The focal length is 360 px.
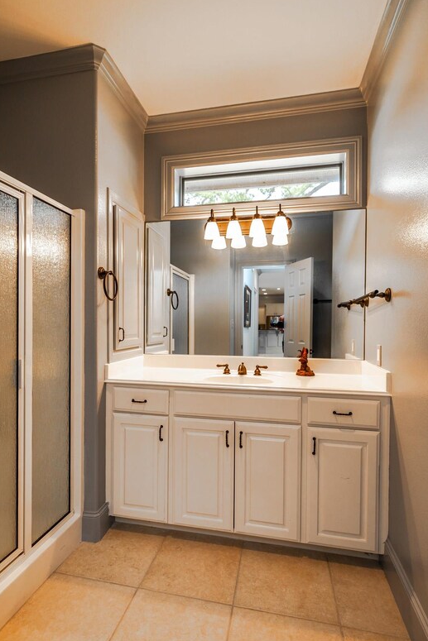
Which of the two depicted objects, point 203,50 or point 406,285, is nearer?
point 406,285

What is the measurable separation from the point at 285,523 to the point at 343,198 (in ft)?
6.45

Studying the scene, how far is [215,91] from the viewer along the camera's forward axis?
2285mm

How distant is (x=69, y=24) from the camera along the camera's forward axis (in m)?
1.82

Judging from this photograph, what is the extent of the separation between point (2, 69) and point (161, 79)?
0.92 meters

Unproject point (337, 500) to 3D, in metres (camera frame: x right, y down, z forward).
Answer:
(0.62, 0.91, 1.81)

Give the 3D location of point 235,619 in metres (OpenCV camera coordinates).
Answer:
(0.09, 1.25, 1.47)

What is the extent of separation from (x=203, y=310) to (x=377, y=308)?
3.75 feet

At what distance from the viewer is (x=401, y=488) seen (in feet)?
5.15

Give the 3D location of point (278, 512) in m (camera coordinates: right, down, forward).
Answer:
(0.34, 1.01, 1.87)

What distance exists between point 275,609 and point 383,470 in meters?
0.80

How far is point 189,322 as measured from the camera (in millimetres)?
2598

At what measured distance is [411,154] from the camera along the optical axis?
4.94ft

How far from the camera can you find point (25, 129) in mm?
2109

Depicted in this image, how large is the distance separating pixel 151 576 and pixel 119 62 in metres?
2.75

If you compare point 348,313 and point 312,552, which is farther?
point 348,313

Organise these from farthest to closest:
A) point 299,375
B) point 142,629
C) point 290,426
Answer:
point 299,375 > point 290,426 > point 142,629

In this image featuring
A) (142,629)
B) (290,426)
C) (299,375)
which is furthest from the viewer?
(299,375)

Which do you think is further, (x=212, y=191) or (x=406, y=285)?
(x=212, y=191)

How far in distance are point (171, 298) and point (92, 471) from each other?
125 cm

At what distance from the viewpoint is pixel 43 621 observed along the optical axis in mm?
1436

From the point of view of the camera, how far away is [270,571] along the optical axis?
1776 millimetres

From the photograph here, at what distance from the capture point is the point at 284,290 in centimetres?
245
